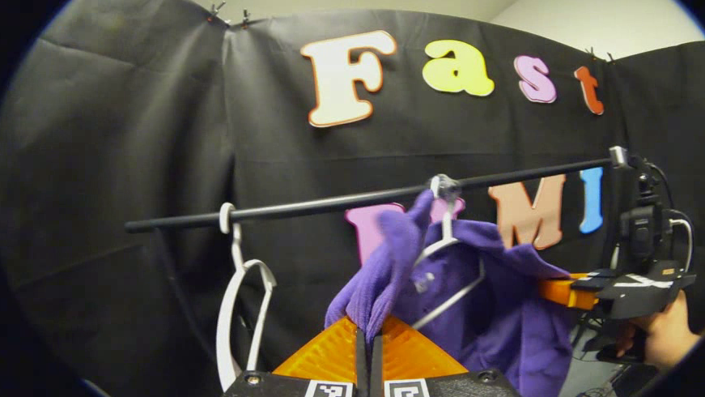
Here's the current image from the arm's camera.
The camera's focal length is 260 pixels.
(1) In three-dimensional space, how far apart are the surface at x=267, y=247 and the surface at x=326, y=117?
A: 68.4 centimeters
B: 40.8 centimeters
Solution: B: 40.8 centimeters
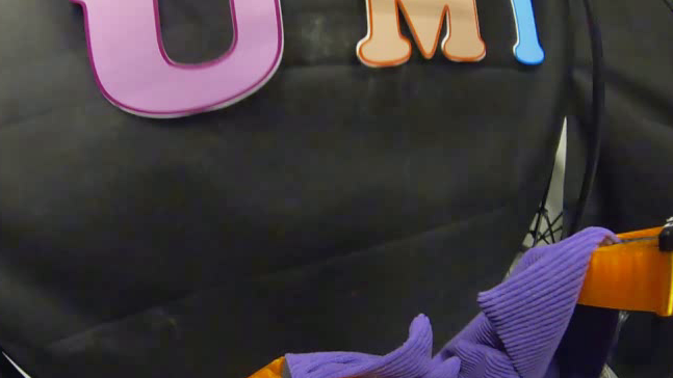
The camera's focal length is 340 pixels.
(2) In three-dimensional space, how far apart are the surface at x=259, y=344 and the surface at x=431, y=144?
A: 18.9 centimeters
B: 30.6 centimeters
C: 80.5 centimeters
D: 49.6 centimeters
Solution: D: 49.6 centimeters
